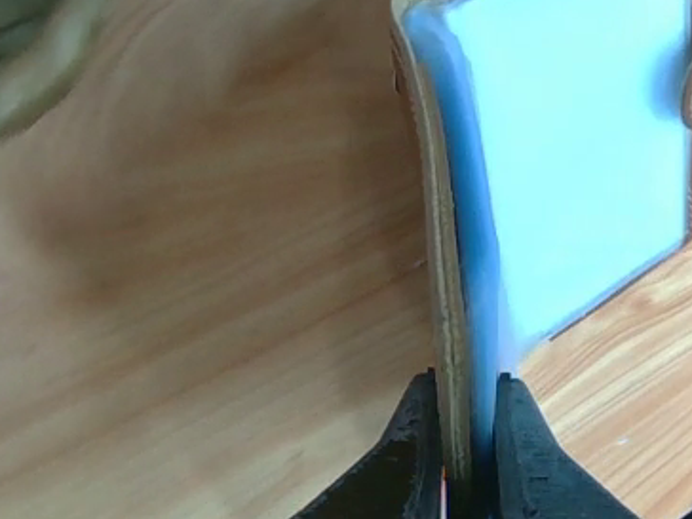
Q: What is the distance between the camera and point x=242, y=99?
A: 0.179 m
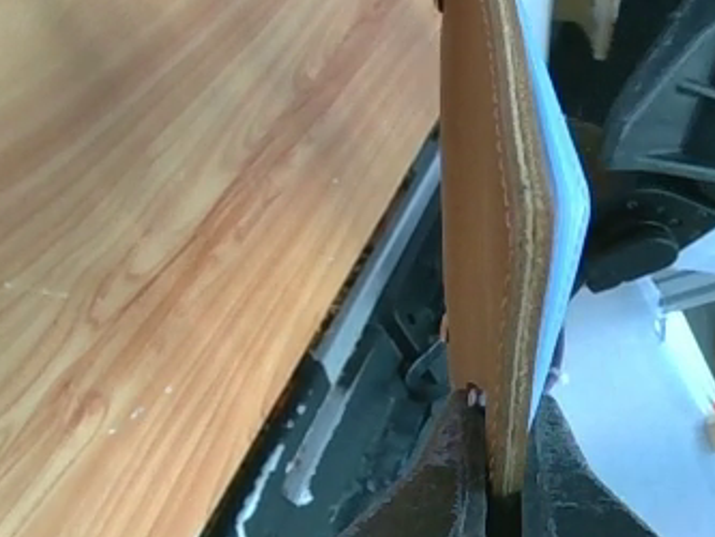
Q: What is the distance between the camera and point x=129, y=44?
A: 0.362 m
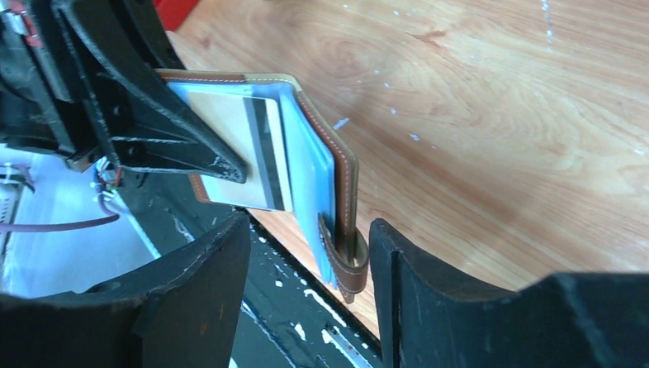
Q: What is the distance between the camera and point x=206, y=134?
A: 0.201 m
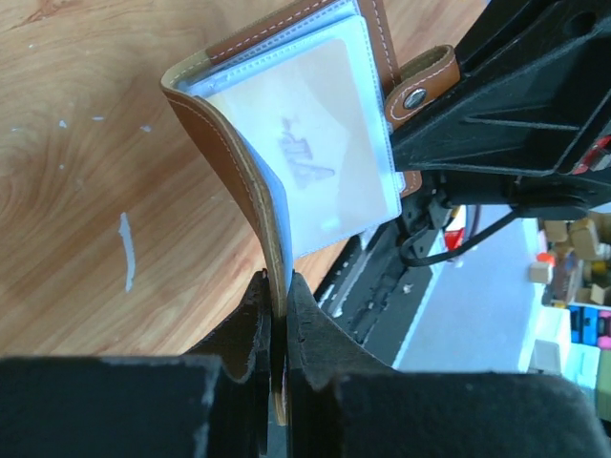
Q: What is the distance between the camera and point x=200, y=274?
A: 0.203 m
